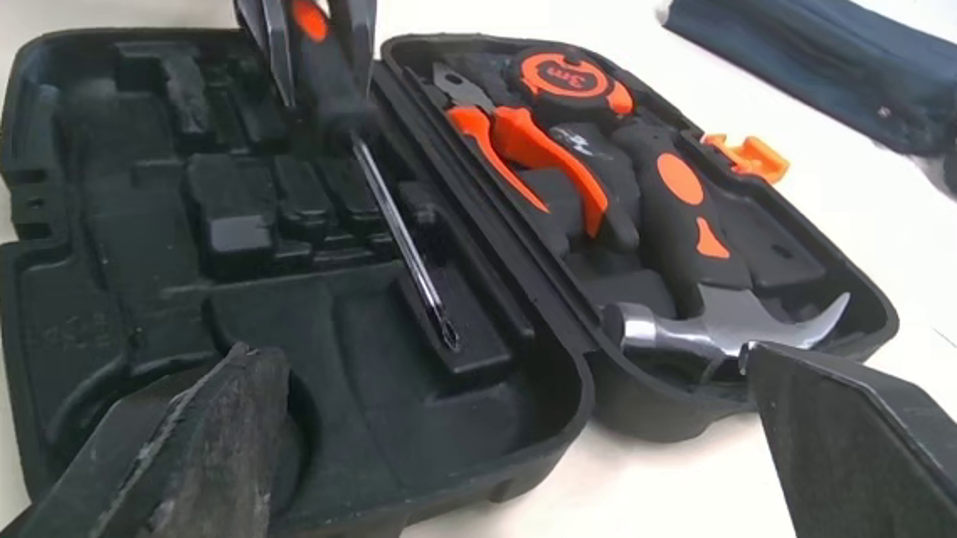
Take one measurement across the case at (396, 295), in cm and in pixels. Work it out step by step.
Real size ~ 21.3 cm
Edge pixels: (0, 295), (668, 295)
Size in the image = 668 - 0 = 668 px
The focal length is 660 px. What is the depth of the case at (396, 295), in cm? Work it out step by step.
Distance from the camera = focal length * real size / size in the image = 660 * 21.3 / 668 = 21.0 cm
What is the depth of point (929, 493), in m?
0.061
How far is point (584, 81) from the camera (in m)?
0.346
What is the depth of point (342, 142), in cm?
24.0
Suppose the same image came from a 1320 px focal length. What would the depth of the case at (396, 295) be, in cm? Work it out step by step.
Distance from the camera = focal length * real size / size in the image = 1320 * 21.3 / 668 = 42.1 cm
